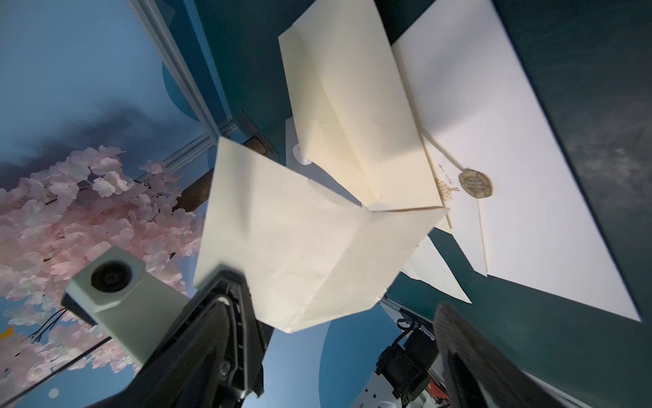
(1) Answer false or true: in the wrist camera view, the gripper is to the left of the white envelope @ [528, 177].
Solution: true
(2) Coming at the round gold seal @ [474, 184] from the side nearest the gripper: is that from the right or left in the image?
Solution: left
